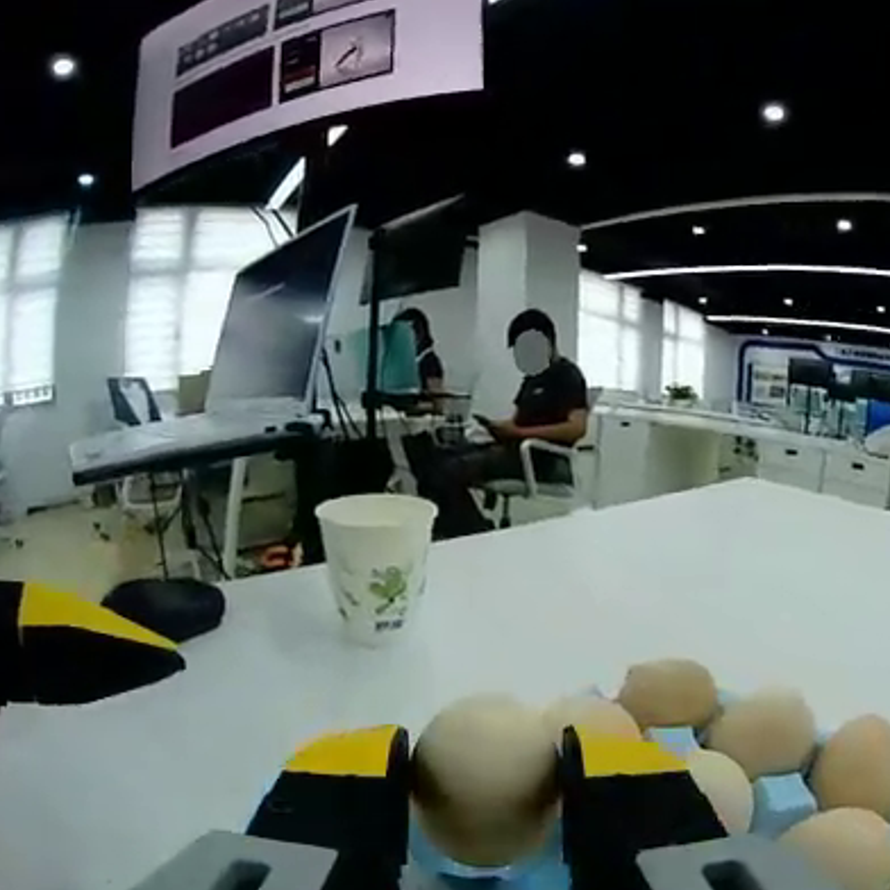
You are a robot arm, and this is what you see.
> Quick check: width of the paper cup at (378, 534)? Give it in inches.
about 2.3 inches
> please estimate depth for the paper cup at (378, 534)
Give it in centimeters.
about 25.3 centimeters
